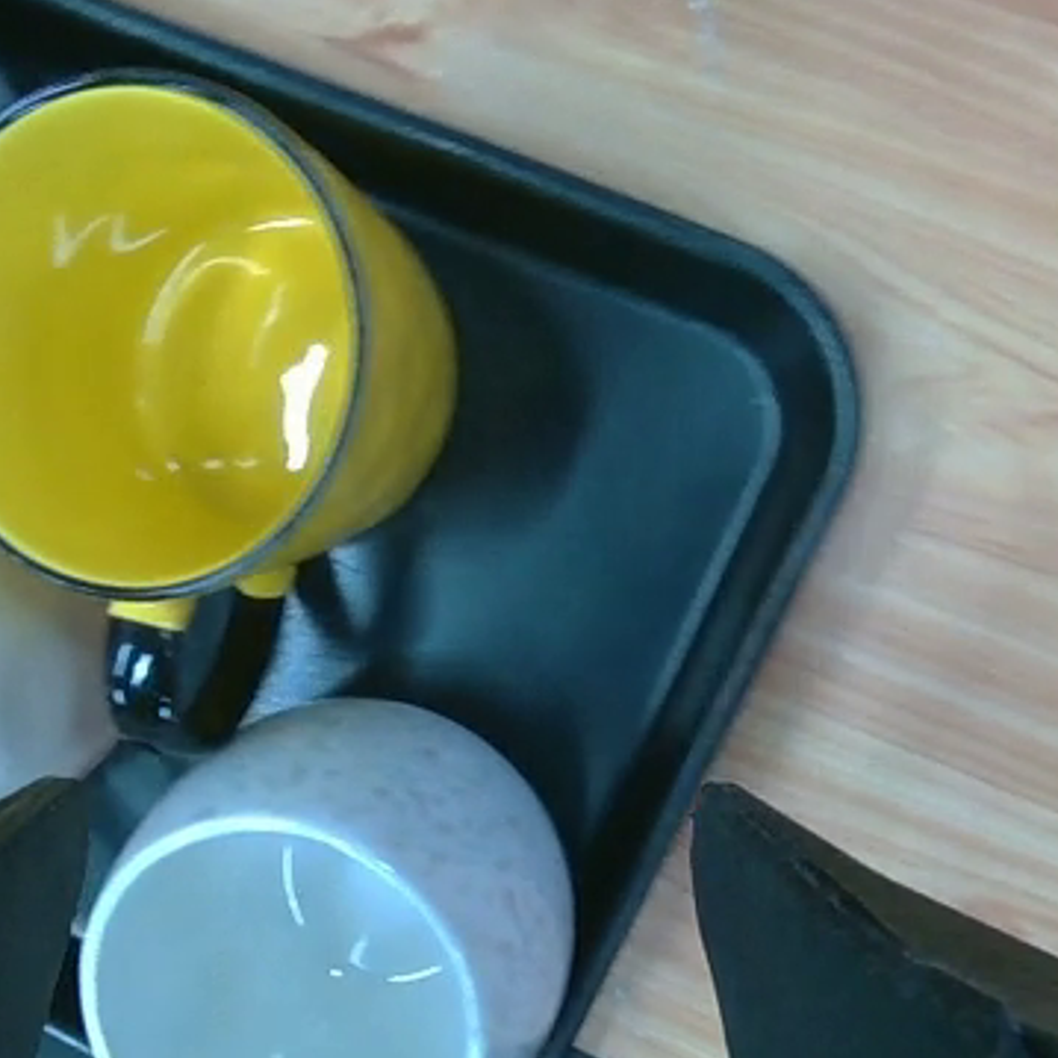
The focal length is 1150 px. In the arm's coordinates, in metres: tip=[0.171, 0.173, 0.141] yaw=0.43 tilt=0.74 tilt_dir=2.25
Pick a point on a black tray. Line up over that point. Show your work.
Black tray: at (590, 573)
Where the gripper would land: (527, 663)
Offset right in the image ≈ 0.015 m
Offset up in the image ≈ 0.022 m
Image right, in the arm's axes = (cos(yaw), sin(yaw)) = (cos(0.43), sin(0.43)) = (0.909, 0.417)
Image up, in the arm's axes = (-sin(yaw), cos(yaw)) = (-0.417, 0.909)
Move = offset right · image right + offset up · image up = 0.015 · (0.909, 0.417) + 0.022 · (-0.417, 0.909) = (0.004, 0.026) m
New position = tip + move = (0.171, 0.173) + (0.004, 0.026) = (0.175, 0.199) m
Distance to move = √(0.004² + 0.026²) = 0.026 m
Lined up before moving (within 0.02 m)? 0.026 ≥ 0.02, so no
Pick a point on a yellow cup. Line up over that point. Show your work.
Yellow cup: at (184, 352)
Where the gripper would land: (527, 663)
Offset right in the image ≈ -0.077 m
Offset up in the image ≈ 0.072 m
Image right, in the arm's axes = (cos(yaw), sin(yaw)) = (cos(0.43), sin(0.43)) = (0.909, 0.417)
Image up, in the arm's axes = (-sin(yaw), cos(yaw)) = (-0.417, 0.909)
Move = offset right · image right + offset up · image up = -0.077 · (0.909, 0.417) + 0.072 · (-0.417, 0.909) = (-0.100, 0.033) m
New position = tip + move = (0.171, 0.173) + (-0.100, 0.033) = (0.071, 0.206) m
Distance to move = √((-0.100)² + 0.033²) = 0.105 m
Lined up before moving (within 0.02 m)? 0.105 ≥ 0.02, so no
